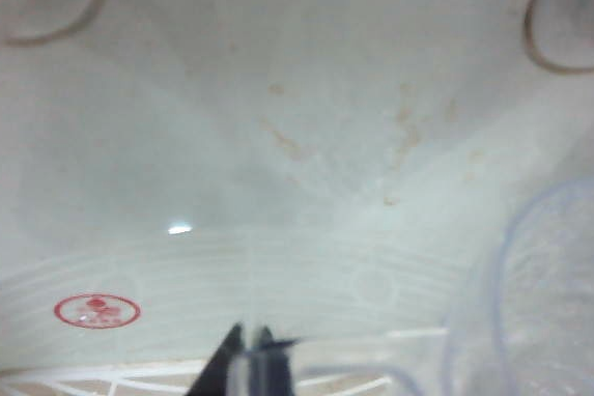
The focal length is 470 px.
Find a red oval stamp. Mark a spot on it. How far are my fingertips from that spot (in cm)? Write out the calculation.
Where the fingertips would meet: at (246, 337), depth ≈ 9.5 cm
Red oval stamp: at (84, 310), depth ≈ 15.3 cm
Ahead = object depth - fingertip depth = 15.3 - 9.5 = 5.8 cm
Right of the fingertips ≈ -5.8 cm
Down from the fingertips ≈ 1.4 cm
Straight-line distance = √(ahead² + right² + down²) = √(5.8² + (-5.8)² + 1.4²) = 8.3 cm
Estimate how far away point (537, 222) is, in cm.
13.6
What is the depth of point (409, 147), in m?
0.108
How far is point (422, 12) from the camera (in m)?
0.082
